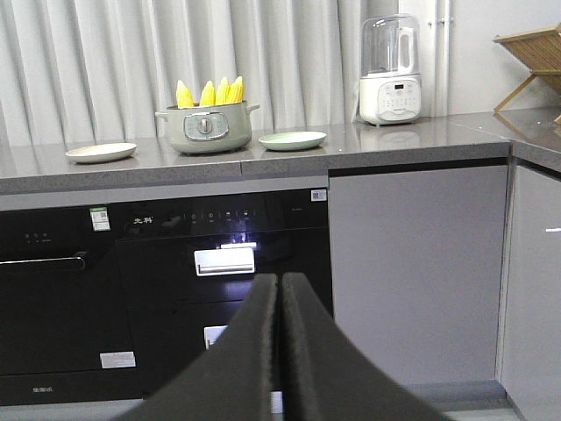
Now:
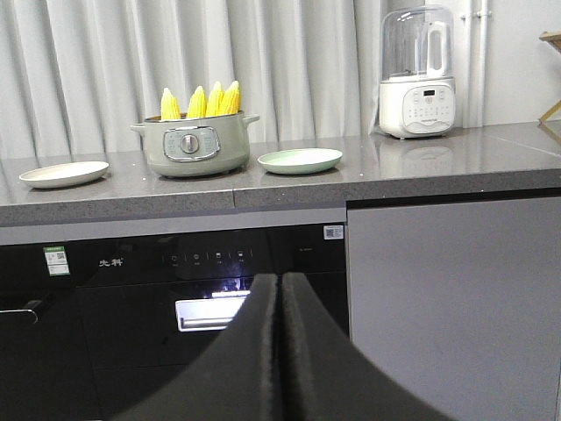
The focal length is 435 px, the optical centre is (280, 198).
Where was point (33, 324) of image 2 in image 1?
[81, 270]
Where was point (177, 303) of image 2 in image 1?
[195, 252]
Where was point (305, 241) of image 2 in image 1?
[296, 203]
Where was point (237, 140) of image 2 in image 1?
[242, 124]
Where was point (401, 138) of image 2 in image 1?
[377, 124]
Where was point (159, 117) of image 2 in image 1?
[176, 106]
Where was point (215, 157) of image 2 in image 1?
[224, 137]
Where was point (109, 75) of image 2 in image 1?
[128, 72]
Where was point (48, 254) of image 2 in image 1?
[93, 214]
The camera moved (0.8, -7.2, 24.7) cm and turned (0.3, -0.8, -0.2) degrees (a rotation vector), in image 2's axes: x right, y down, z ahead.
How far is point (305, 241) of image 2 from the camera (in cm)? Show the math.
Same point in image 1: (296, 203)
Lens distortion: small
Without the rotation = (296, 203) rotated by (-0.3, 0.8, 0.2) degrees = (302, 205)
Shift in y = 205 − 241 = -36 px
Pixels from centre = 205 − 198 = 7 px
Depth = (focal length × move down − pixels from centre × move ahead) / shift = (435 × (-7.2) − 7 × 24.7) / (-36) = (-3132 − 172.9) / (-36) = -3304.9 / (-36) = 91.8 cm
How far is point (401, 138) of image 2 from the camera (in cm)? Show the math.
Same point in image 1: (377, 124)
Lens distortion: small
Without the rotation = (377, 124) rotated by (-0.3, 0.8, 0.2) degrees = (384, 126)
Shift in x = 384 − 401 = -17 px
Pixels from centre = 384 − 280 = 104 px
Depth = (focal length × move right − pixels from centre × move ahead) / shift = (435 × 0.8 − 104 × 24.7) / (-17) = (348 − 2568.8) / (-17) = -2220.8 / (-17) = 130.6 cm
